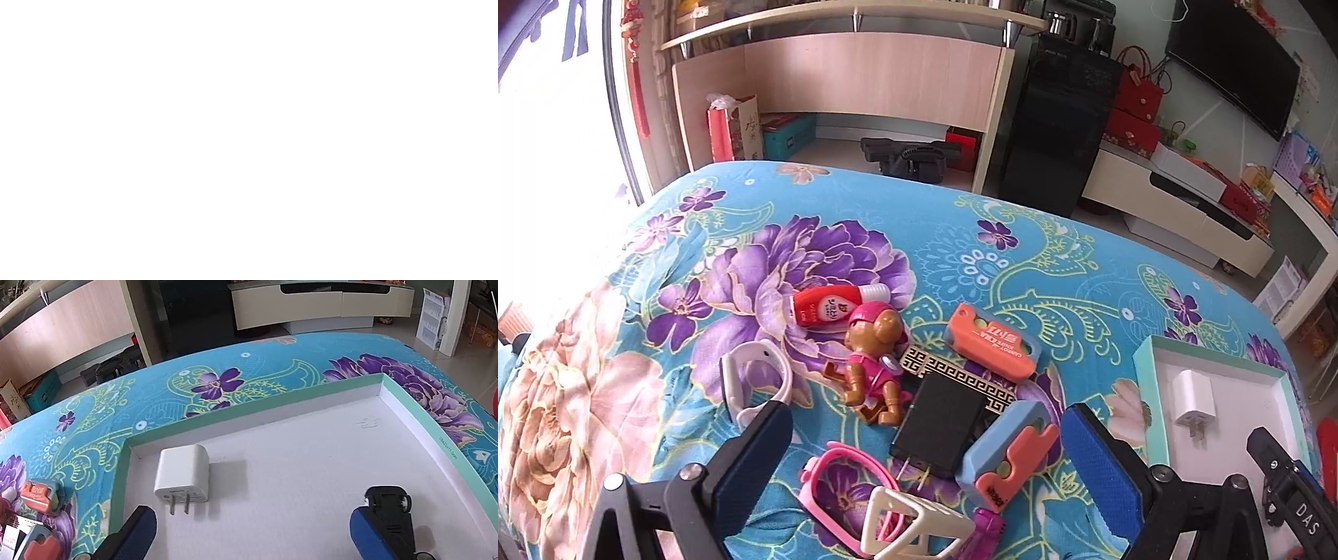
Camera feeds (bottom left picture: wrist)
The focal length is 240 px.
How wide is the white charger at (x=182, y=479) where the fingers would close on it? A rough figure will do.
4 cm

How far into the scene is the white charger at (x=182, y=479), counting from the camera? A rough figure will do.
18 cm

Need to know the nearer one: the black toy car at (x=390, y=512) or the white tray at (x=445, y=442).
The black toy car

